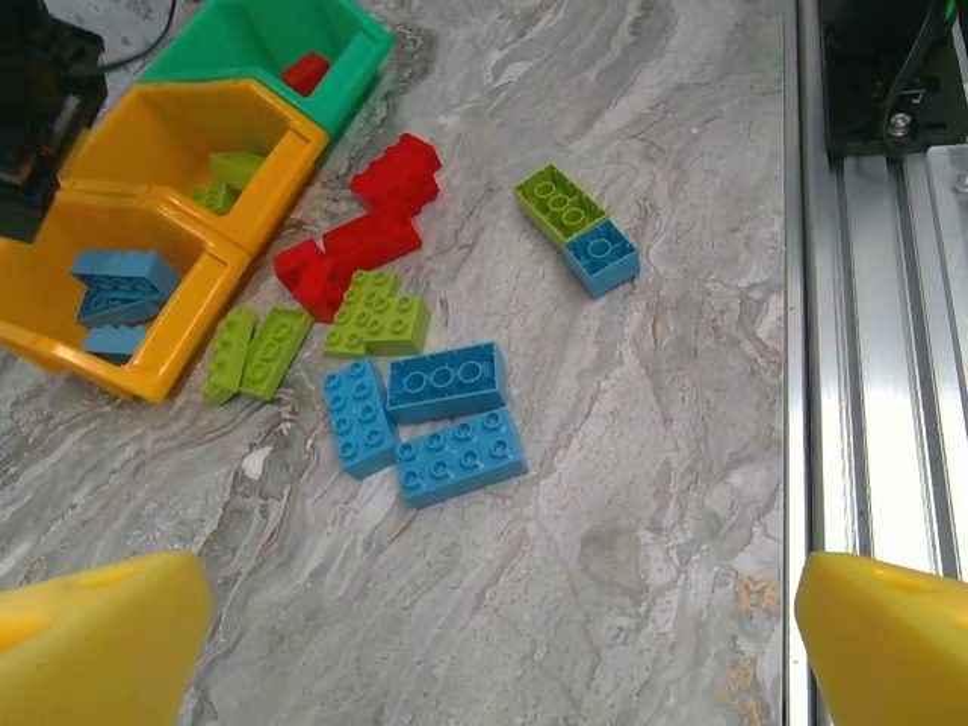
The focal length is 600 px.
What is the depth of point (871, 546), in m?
0.250
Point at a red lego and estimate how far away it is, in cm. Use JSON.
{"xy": [381, 235], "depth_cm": 40.1}
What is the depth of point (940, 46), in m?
0.357
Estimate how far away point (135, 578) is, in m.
0.079
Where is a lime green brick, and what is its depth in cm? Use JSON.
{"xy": [233, 333], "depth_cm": 39.3}
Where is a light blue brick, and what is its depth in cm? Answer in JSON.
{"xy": [472, 454], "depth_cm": 30.1}
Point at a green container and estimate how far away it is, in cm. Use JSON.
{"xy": [236, 38], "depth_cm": 55.3}
